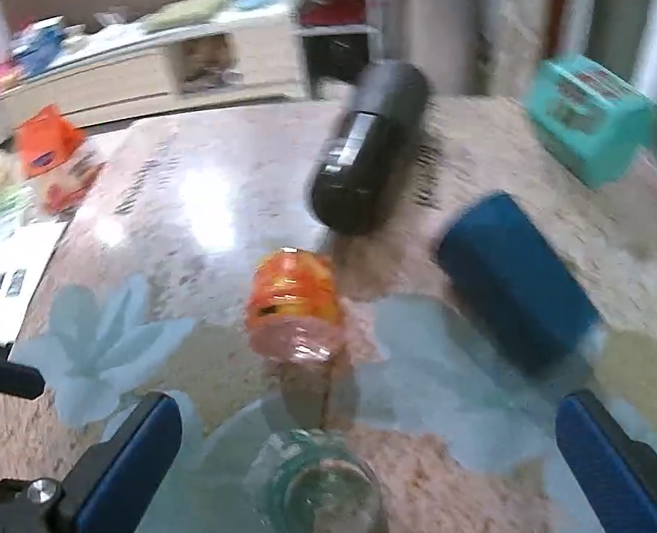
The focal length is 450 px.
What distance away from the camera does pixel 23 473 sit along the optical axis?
27.8cm

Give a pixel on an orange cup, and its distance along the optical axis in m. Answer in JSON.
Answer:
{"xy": [297, 304], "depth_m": 0.264}

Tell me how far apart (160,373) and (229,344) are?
0.196ft

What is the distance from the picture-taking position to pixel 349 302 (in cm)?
33.4

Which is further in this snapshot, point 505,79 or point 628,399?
point 505,79

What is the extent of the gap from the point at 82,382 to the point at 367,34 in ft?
5.384

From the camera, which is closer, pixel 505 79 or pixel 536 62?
pixel 536 62

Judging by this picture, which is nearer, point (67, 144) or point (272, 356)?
point (272, 356)

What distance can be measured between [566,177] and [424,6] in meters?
1.289

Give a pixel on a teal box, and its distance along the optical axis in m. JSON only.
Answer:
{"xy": [589, 118], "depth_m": 0.316}

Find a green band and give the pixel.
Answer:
(314, 490)

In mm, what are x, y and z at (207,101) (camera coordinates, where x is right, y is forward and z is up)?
(-553, 1866, 731)

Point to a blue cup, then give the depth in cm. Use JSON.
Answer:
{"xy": [516, 282], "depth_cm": 25.7}

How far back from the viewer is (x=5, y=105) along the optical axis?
1.887m

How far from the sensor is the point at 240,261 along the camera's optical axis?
0.375 m

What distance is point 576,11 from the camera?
45.21 inches

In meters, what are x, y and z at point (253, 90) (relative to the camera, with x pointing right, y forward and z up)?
(-0.333, 1.805, 0.752)

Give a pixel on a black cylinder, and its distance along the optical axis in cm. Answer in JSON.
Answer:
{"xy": [370, 158], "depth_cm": 33.7}

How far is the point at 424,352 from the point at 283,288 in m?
0.108

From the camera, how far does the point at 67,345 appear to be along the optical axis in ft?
1.144

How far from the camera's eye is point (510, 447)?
25.0cm

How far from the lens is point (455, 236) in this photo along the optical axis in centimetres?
28.0
